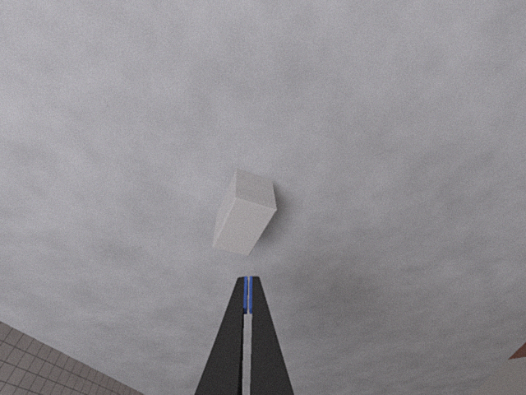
1. Is it the block or the point at (x=182, y=322) that's closer to the gripper fingers? Reply in plain English.
That would be the block.
2. Is it the point at (x=86, y=350) or the point at (x=138, y=166) that's closer to the gripper fingers? Reply in plain English.
That would be the point at (x=138, y=166).
